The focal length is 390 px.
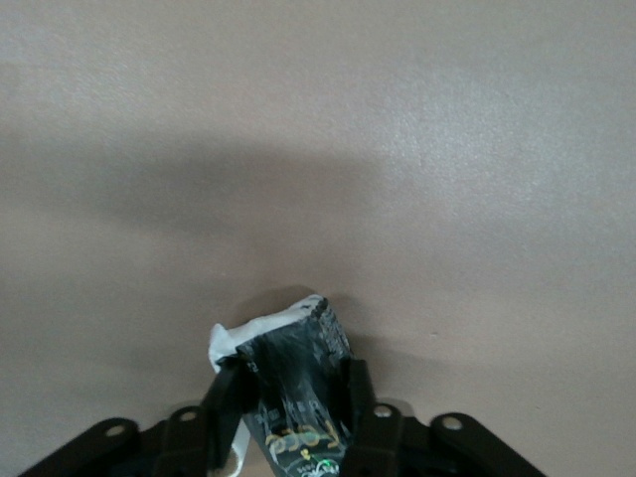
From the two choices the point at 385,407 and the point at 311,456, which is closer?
the point at 385,407

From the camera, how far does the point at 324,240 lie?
0.156m

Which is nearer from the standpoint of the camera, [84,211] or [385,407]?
[385,407]

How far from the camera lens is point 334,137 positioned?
148mm

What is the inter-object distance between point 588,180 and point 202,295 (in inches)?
6.37

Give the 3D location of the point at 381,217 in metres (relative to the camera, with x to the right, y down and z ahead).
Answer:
(0.024, -0.009, 0.154)

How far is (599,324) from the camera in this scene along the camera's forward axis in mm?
159

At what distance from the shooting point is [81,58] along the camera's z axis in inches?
5.72

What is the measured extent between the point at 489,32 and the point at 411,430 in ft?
0.456

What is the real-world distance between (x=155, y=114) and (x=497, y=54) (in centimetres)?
13.1

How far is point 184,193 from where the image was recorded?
6.08 inches

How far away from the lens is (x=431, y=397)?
168 mm

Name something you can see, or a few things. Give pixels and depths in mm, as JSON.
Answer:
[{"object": "packet", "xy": [293, 373], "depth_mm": 140}]

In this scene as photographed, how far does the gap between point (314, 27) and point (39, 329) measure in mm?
172

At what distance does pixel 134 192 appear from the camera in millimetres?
155

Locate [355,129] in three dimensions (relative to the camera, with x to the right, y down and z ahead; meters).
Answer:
(0.013, -0.042, 0.147)

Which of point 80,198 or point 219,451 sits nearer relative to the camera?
point 219,451

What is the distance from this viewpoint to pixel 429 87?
0.143 m
